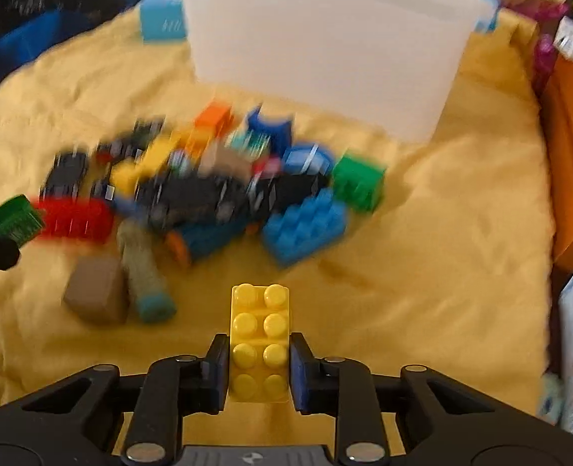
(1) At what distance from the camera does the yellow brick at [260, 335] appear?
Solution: 12.2 cm, roughly.
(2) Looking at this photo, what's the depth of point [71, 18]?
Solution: 61.1 cm, roughly.
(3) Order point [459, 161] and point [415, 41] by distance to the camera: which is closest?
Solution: I'd say point [415, 41].
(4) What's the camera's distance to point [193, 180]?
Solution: Depth: 21.1 cm.
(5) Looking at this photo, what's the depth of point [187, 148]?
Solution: Estimated at 26.8 cm.
